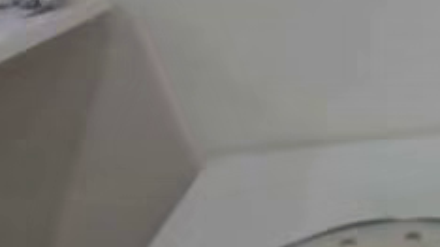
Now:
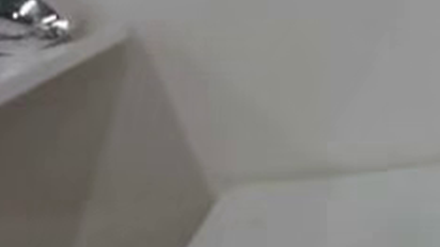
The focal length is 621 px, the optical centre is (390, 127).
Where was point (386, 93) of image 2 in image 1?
[368, 65]
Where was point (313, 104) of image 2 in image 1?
[296, 76]
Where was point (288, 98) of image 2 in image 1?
[271, 70]
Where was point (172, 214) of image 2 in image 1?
[157, 184]
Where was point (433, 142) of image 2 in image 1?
[414, 113]
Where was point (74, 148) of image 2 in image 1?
[59, 118]
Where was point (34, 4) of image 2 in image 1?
out of view
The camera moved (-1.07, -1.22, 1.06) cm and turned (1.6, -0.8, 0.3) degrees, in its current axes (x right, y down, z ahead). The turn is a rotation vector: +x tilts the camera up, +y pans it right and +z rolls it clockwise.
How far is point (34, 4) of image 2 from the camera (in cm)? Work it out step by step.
Match in image 1: out of view, so can't triangulate
Estimated depth ≈ 61.7 cm
